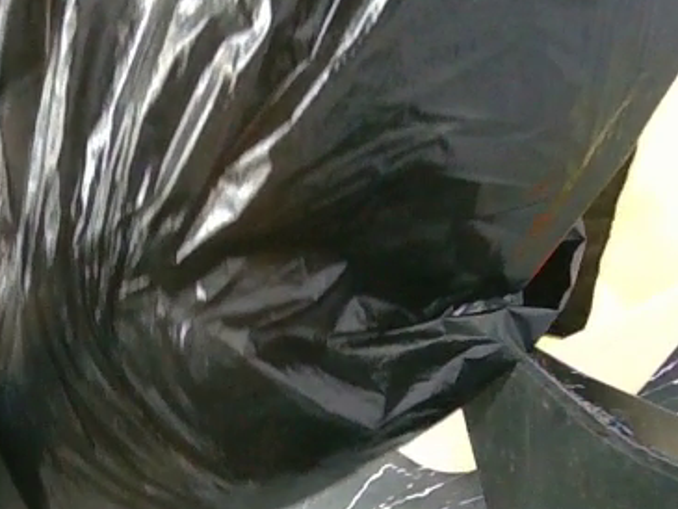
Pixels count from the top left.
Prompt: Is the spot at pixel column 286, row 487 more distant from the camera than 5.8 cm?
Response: yes

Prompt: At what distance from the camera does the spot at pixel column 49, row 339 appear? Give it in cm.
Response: 9.3 cm

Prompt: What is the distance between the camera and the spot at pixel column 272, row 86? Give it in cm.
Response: 8.2 cm

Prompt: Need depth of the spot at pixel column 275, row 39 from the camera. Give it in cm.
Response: 8.1 cm

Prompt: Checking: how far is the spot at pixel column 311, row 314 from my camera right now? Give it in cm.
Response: 9.5 cm

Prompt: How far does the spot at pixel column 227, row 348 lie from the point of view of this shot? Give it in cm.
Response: 9.2 cm

